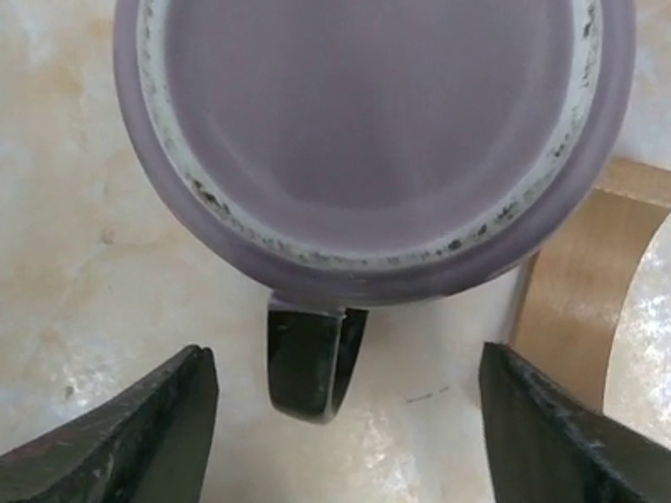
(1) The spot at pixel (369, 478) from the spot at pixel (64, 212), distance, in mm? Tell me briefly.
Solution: The Euclidean distance from the spot at pixel (369, 478) to the spot at pixel (64, 212) measures 116mm.
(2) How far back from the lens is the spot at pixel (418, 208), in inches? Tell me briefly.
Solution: Seen from the camera, the spot at pixel (418, 208) lies at a depth of 4.4in.
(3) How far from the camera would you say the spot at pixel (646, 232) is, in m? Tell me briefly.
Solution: From the lens, the spot at pixel (646, 232) is about 0.169m away.
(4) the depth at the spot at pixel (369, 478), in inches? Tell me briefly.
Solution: The camera sees the spot at pixel (369, 478) at a depth of 8.1in.
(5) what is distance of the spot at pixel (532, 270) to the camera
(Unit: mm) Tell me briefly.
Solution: The distance between the lens and the spot at pixel (532, 270) is 186mm.
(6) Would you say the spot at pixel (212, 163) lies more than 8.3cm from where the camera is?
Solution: Yes
